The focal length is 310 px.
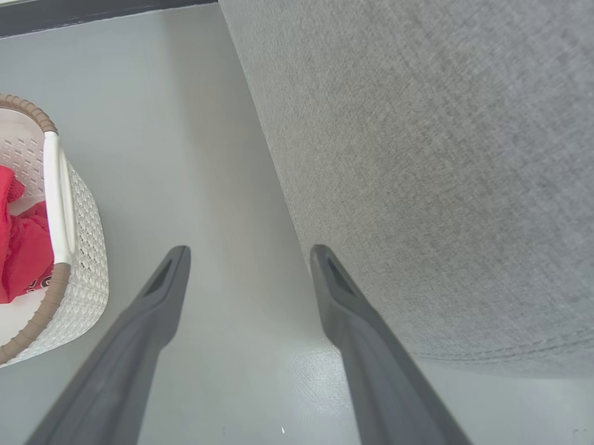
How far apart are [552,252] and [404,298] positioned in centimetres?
6.5

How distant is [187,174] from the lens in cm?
39.8

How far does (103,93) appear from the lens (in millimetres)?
421

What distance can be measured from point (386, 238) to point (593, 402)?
433 mm

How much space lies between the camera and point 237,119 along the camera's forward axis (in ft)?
1.44

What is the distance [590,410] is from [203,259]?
1.633ft

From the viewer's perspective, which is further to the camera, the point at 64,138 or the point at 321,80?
the point at 64,138

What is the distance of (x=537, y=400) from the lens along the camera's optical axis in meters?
0.36

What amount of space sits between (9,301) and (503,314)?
1.248 feet

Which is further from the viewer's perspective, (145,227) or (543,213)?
(145,227)

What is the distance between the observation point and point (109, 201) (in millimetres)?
368

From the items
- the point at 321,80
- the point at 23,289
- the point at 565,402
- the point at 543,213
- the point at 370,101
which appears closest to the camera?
the point at 543,213

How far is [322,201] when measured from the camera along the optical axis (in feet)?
0.65

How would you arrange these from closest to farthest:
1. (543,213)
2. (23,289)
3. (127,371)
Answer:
(127,371) → (543,213) → (23,289)

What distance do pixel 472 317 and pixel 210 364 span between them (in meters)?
0.28

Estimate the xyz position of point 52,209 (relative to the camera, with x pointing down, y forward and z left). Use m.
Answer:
(-0.010, 0.197, 0.174)

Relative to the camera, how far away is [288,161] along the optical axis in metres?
0.25

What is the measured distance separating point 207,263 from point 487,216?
0.31 meters

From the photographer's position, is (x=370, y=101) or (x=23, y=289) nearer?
(x=370, y=101)

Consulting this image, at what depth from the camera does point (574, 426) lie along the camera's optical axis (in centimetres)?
35.1

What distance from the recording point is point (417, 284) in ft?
0.47

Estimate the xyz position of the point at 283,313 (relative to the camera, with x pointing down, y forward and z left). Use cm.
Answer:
(10.8, 35.6, 1.6)

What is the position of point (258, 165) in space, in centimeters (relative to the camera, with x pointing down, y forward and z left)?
(-7.7, 41.5, 5.2)
